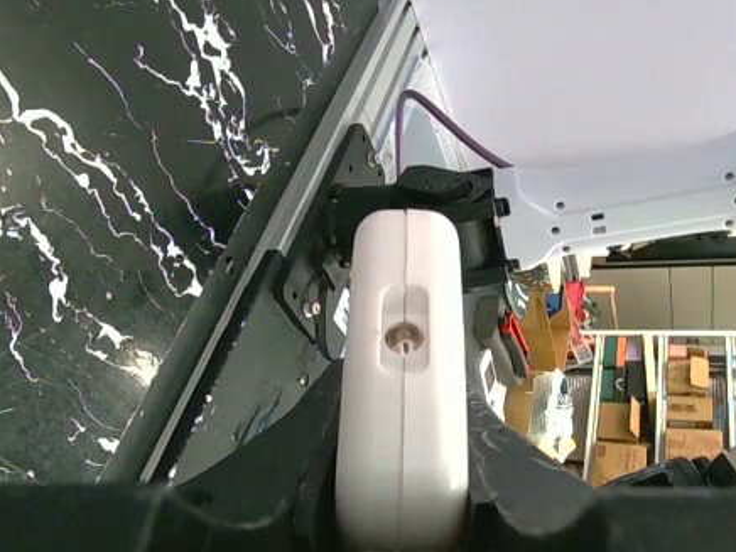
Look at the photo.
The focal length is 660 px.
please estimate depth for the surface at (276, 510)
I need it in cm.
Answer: 6.6 centimetres
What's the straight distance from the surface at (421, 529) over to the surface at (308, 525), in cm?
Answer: 1.5 centimetres
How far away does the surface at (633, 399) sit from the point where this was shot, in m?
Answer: 3.638 metres
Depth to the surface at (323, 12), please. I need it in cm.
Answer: 55.6 centimetres
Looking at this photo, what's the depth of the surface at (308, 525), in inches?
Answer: 2.7 inches
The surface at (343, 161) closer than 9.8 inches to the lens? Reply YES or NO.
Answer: NO
